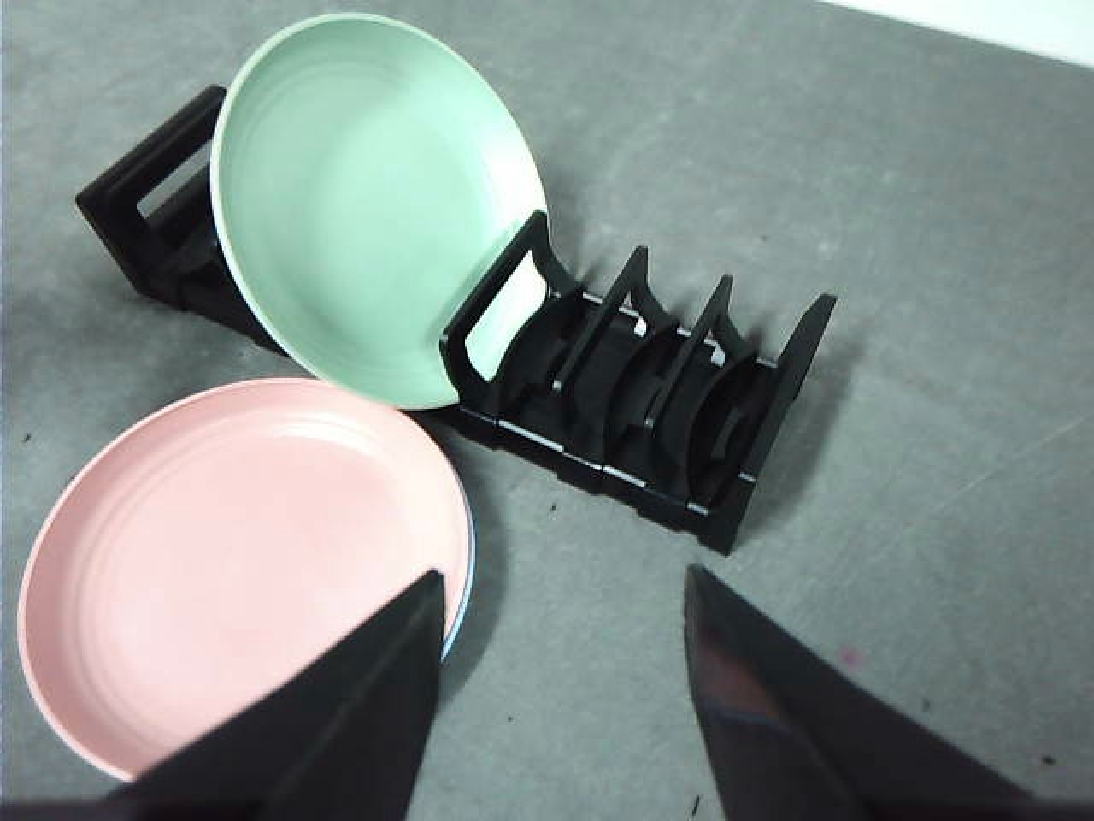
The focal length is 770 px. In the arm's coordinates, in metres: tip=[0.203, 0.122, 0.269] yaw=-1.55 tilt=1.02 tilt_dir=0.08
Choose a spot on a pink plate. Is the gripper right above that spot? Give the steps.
Pink plate: at (257, 517)
Where the gripper would land: below the image
Gap right in the image ≈ -0.175 m
Gap up in the image ≈ 0.143 m
Image right, in the arm's axes = (cos(yaw), sin(yaw)) = (cos(-1.55), sin(-1.55)) = (0.021, -1.000)
Image up, in the arm's axes = (-sin(yaw), cos(yaw)) = (1.000, 0.021)
Move = gap right × image right + gap up × image up = -0.175 × (0.021, -1.000) + 0.143 × (1.000, 0.021) = (0.139, 0.178) m
Goal = tip + move = (0.203, 0.122) + (0.139, 0.178) = (0.342, 0.300) m
Length of the move = √(0.139² + 0.178²) = 0.226 m
Lined up (within 0.02 m)? 0.226 ≥ 0.02, so no
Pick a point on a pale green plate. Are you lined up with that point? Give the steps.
Pale green plate: at (373, 178)
Where the gripper would land: below the image
Gap right in the image ≈ -0.114 m
Gap up in the image ≈ 0.298 m
Image right, in the arm's axes = (cos(yaw), sin(yaw)) = (cos(-1.55), sin(-1.55)) = (0.021, -1.000)
Image up, in the arm's axes = (-sin(yaw), cos(yaw)) = (1.000, 0.021)
Move = gap right × image right + gap up × image up = -0.114 × (0.021, -1.000) + 0.298 × (1.000, 0.021) = (0.296, 0.120) m
Goal = tip + move = (0.203, 0.122) + (0.296, 0.120) = (0.499, 0.242) m
Length of the move = √(0.296² + 0.120²) = 0.319 m
Lined up (within 0.02 m)? 0.319 ≥ 0.02, so no
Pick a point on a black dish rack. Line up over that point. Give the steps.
Black dish rack: at (655, 414)
Where the gripper would land: below the image
Gap right in the image ≈ 0.029 m
Gap up in the image ≈ 0.155 m
Image right, in the arm's axes = (cos(yaw), sin(yaw)) = (cos(-1.55), sin(-1.55)) = (0.021, -1.000)
Image up, in the arm's axes = (-sin(yaw), cos(yaw)) = (1.000, 0.021)
Move = gap right × image right + gap up × image up = 0.029 × (0.021, -1.000) + 0.155 × (1.000, 0.021) = (0.156, -0.026) m
Goal = tip + move = (0.203, 0.122) + (0.156, -0.026) = (0.359, 0.096) m
Length of the move = √(0.156² + (-0.026)²) = 0.158 m
Lined up already (within 0.02 m)? 0.158 ≥ 0.02, so no
